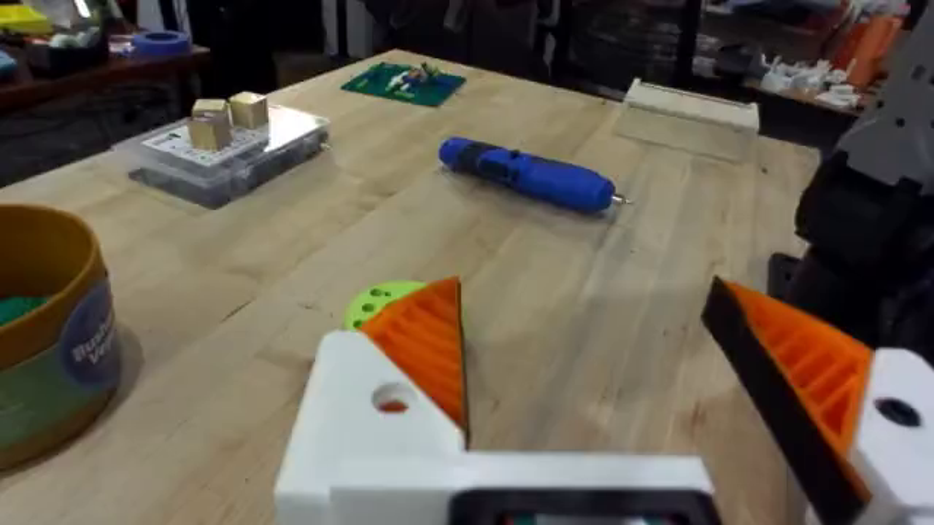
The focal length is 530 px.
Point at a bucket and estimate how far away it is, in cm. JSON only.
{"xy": [44, 350], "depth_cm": 26.2}
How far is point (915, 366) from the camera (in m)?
0.12
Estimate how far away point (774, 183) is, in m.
0.69
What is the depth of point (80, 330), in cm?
27.9
